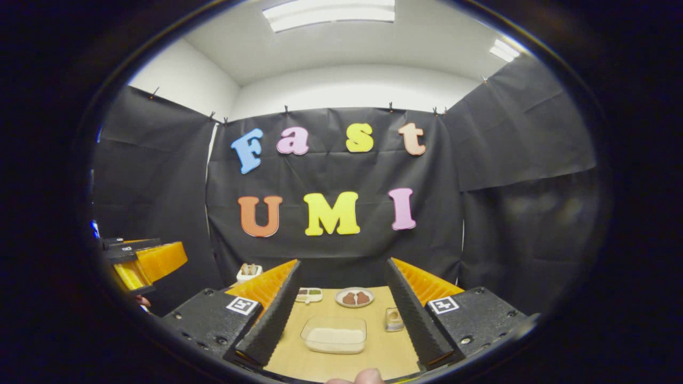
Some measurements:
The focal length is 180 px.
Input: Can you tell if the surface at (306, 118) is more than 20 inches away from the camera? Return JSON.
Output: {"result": true}
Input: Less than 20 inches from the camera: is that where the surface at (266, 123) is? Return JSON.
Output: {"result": false}
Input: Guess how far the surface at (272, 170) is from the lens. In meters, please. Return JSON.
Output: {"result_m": 1.089}
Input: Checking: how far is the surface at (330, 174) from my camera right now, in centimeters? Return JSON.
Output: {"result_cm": 111.6}
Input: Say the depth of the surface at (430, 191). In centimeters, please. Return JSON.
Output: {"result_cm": 110.8}
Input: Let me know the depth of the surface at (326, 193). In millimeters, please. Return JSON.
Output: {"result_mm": 1101}
